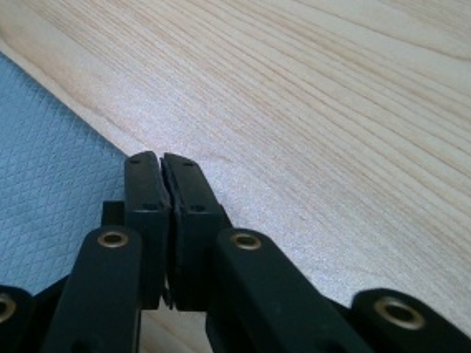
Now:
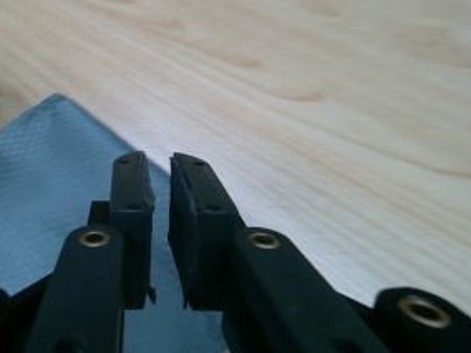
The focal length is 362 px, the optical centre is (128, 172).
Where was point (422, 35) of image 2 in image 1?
out of view
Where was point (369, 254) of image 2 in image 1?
[378, 139]
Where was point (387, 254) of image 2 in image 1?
[397, 140]
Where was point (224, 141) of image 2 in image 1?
[229, 28]
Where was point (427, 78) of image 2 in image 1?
out of view
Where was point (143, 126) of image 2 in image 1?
[141, 12]
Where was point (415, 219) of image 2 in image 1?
[430, 107]
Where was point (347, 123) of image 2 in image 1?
[364, 12]
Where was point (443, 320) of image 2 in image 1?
on the gripper
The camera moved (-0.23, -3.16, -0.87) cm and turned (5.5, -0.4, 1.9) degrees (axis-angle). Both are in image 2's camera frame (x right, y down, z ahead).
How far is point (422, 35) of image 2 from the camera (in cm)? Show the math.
In image 1: out of view, so can't triangulate
Estimated depth ≈ 17.9 cm
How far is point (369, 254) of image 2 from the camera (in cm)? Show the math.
In image 1: (378, 139)
Lens distortion: small
With the camera's turn undone = (378, 139) rotated by (-5.5, 0.4, -1.9) degrees = (380, 165)
Parallax in y = 165 - 254 = -89 px
Pixels from centre = 165 - 172 = -7 px
Depth = (focal length * move down - pixels from centre * move ahead) / parallax = (362 * (-3.16) - (-7) * (-0.87)) / (-89) = (-1143.92 - 6.09) / (-89) = -1150.01 / (-89) = 12.9 cm
